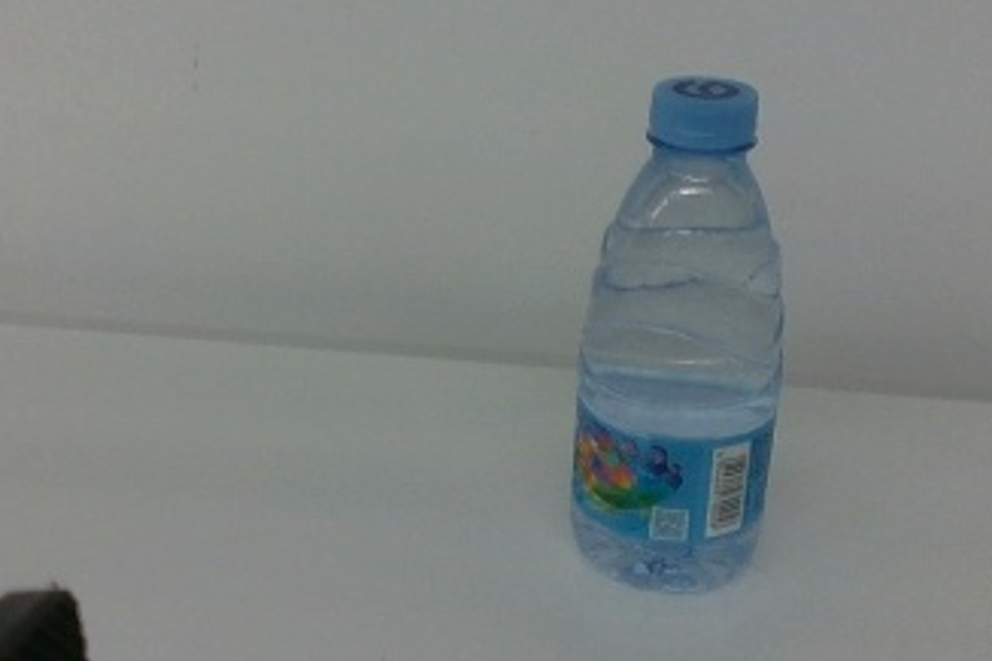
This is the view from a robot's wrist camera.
Prompt: Suppose the image is rotated 180 degrees. Which of the bottle at pixel 687,301 or the blue cap at pixel 699,107 would end up nearer the top edge? Answer in JSON.
Response: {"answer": "the bottle"}

Prompt: If someone assumed the bottle at pixel 687,301 was exactly as large as the blue cap at pixel 699,107, would they overestimate or underestimate the size of the bottle at pixel 687,301? Answer in JSON.
Response: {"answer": "underestimate"}

